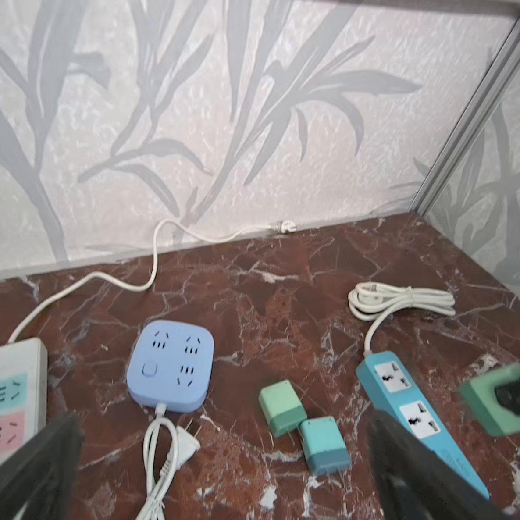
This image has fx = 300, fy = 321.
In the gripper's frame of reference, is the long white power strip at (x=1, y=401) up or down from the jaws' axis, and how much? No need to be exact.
down 18 centimeters
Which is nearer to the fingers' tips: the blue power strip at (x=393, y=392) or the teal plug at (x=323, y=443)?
the teal plug
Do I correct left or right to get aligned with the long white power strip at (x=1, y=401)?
left
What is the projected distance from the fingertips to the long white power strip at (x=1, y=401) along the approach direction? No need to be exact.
~16 centimeters
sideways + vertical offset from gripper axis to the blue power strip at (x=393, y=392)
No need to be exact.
right 21 centimeters / down 21 centimeters
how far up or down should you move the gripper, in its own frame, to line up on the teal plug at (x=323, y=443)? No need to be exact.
down 22 centimeters
